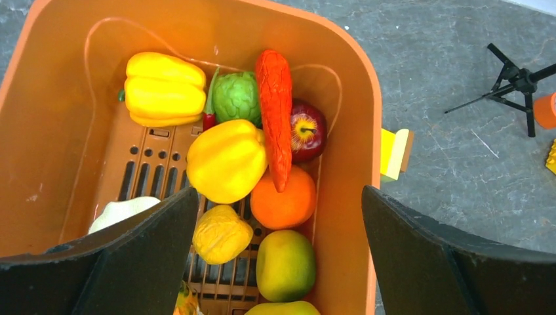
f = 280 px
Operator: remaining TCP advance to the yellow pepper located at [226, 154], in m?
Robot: 0.093m from the fingertips.
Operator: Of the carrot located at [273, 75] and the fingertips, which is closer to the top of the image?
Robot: The carrot located at [273, 75] is nearer the top of the image than the fingertips.
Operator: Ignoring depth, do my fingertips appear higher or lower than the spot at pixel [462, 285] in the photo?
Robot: The fingertips are higher in the photo.
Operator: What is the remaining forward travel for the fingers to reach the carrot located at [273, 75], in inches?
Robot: About 6.3in.
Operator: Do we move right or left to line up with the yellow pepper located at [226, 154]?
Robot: I'm going with left.
